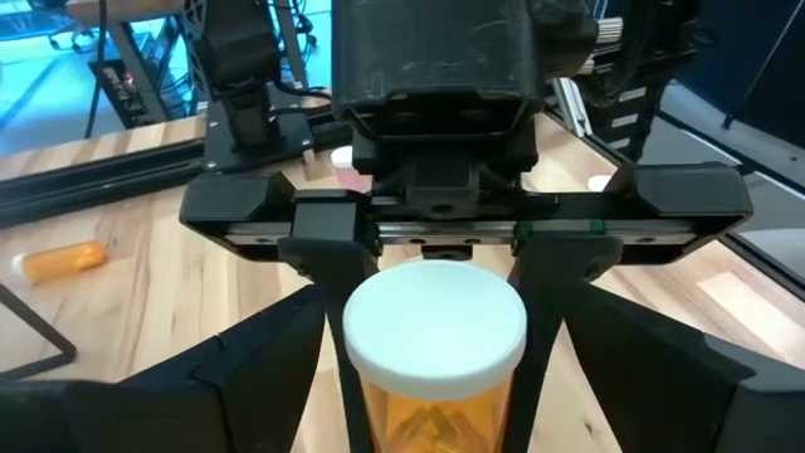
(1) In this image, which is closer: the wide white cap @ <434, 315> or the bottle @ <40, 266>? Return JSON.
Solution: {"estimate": "wide white cap"}
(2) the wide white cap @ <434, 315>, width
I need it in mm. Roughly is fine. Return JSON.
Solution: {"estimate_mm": 44}
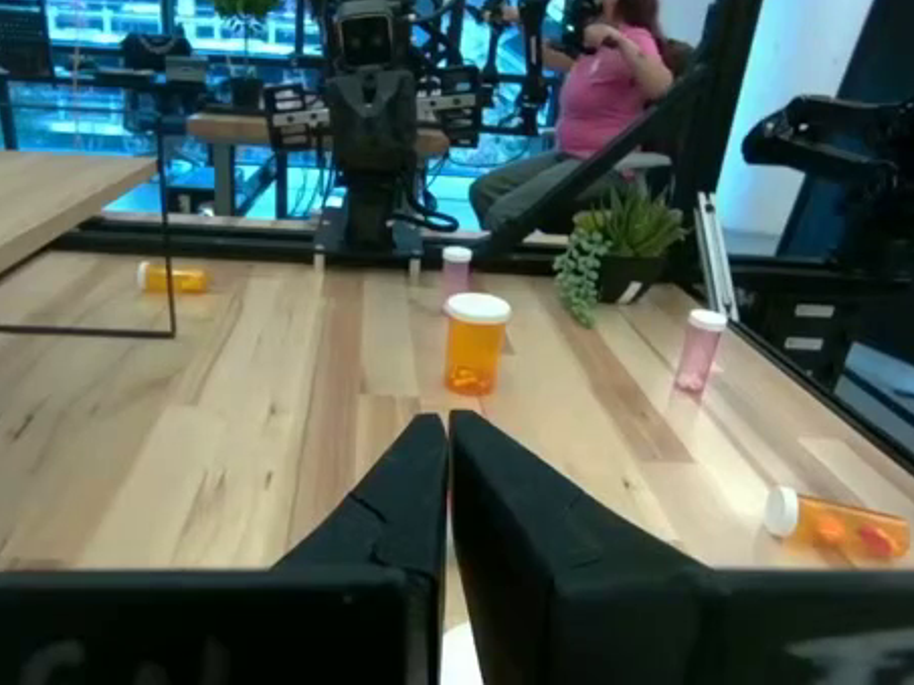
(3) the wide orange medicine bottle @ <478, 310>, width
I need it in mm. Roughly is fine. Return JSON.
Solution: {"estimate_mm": 39}
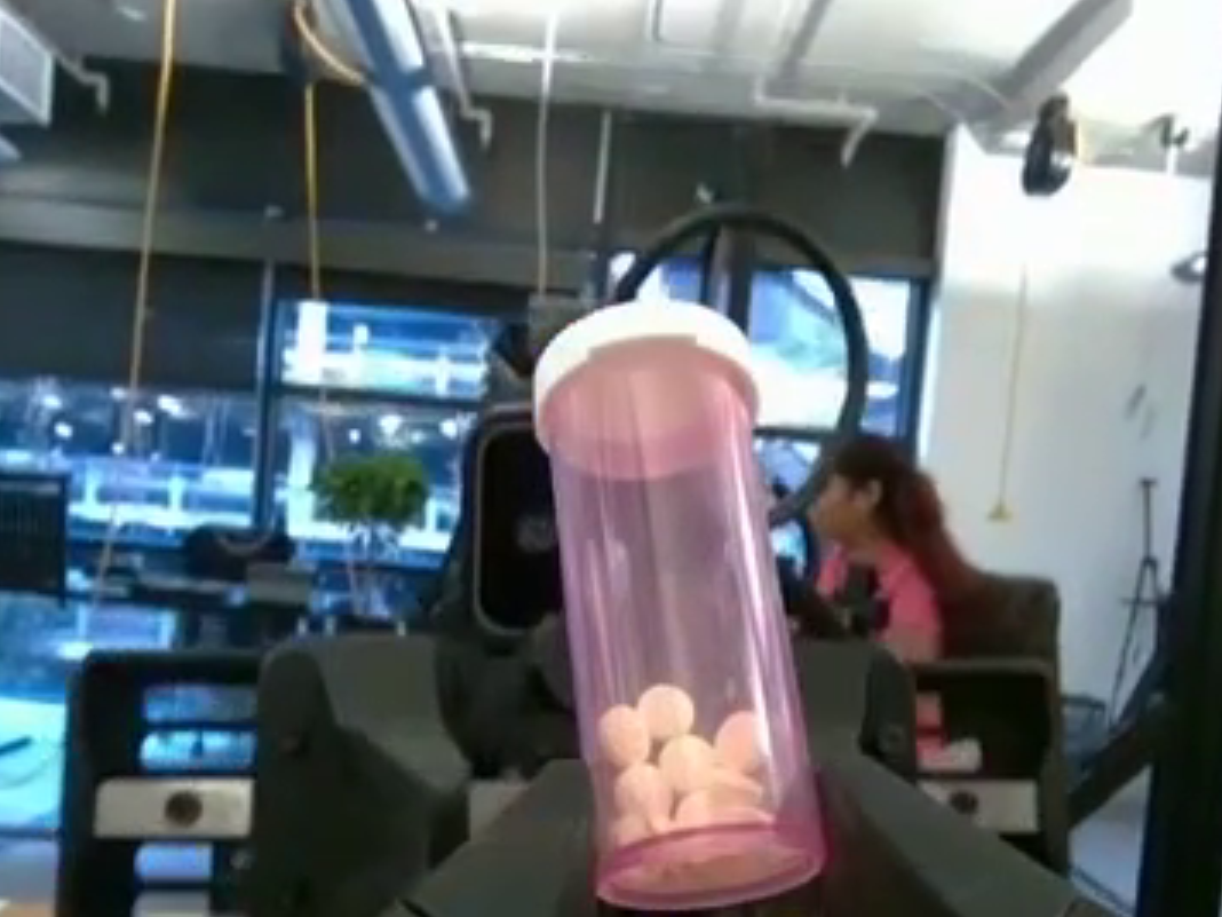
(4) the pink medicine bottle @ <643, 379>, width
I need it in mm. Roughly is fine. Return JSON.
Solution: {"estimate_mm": 21}
